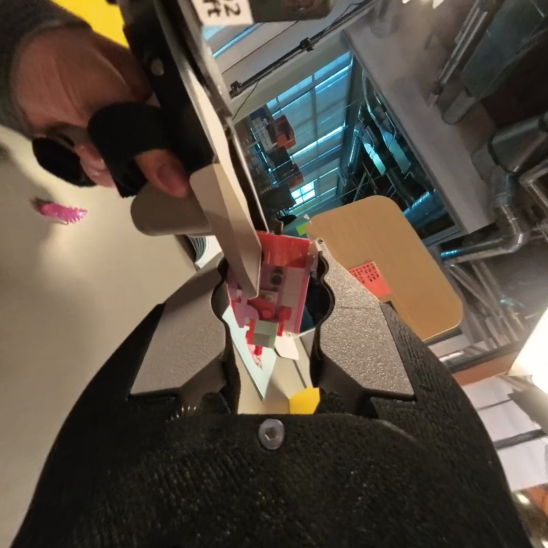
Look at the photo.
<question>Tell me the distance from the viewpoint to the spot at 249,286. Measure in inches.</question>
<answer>4.6 inches</answer>
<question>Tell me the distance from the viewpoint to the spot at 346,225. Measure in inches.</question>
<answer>21.6 inches</answer>
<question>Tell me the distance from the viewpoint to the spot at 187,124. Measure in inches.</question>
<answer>3.6 inches</answer>
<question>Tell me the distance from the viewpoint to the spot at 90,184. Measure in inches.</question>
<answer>5.9 inches</answer>
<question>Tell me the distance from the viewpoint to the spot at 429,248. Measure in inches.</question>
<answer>136.3 inches</answer>
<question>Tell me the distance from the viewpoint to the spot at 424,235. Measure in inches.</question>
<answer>163.9 inches</answer>
